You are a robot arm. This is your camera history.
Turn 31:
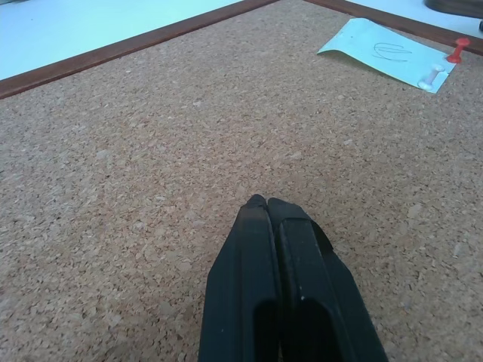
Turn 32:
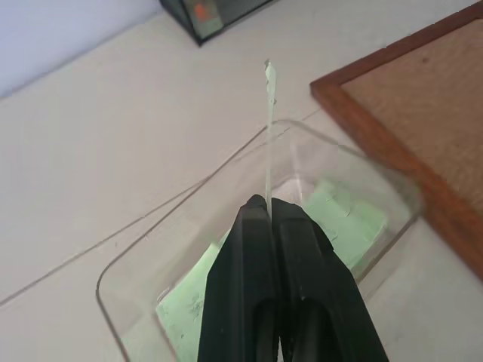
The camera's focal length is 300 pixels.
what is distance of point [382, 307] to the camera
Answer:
approximately 16.3 centimetres
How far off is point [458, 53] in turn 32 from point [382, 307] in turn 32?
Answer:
approximately 20.8 centimetres
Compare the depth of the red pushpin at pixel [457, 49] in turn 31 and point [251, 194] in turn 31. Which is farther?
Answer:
the red pushpin at pixel [457, 49] in turn 31
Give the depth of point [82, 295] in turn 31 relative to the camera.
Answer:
approximately 8.8 centimetres
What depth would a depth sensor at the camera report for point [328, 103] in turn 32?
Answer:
approximately 24.5 centimetres
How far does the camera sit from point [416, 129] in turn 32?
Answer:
approximately 20.5 centimetres
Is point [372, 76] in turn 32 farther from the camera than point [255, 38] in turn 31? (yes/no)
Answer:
yes
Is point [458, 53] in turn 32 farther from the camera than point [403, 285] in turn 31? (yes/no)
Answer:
yes
